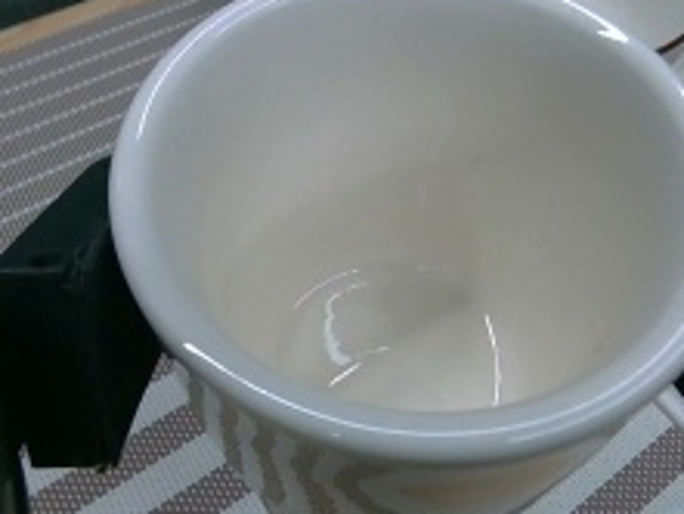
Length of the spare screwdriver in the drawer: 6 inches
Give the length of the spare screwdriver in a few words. 6 inches
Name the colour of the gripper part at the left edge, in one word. Black
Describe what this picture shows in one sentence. A close view from above looks into an empty, shiny white cup, with a dark gripper finger beside it on the left.
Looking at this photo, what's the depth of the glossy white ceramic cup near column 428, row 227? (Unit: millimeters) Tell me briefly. 130 millimeters, roughly.
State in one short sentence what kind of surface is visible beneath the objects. They are on a woven surface with light and greyish-brown stripes.
